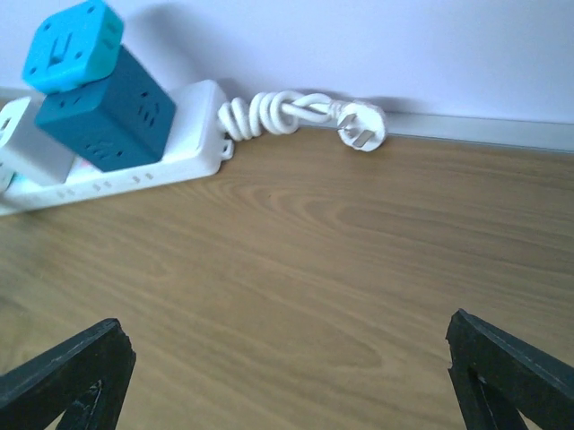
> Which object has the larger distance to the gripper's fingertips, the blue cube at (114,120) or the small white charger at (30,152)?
The small white charger
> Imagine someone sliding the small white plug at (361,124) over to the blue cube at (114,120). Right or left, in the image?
Left
